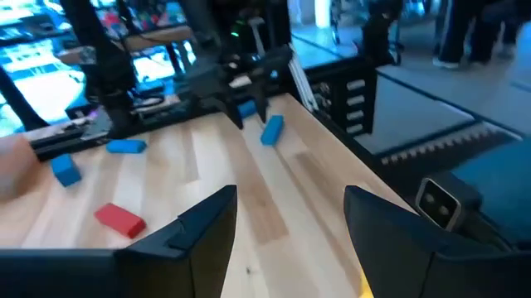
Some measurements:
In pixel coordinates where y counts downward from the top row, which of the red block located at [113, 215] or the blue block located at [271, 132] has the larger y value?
the red block
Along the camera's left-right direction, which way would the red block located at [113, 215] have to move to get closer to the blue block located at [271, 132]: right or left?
right
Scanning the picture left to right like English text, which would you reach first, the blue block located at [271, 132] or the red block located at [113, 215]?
the red block
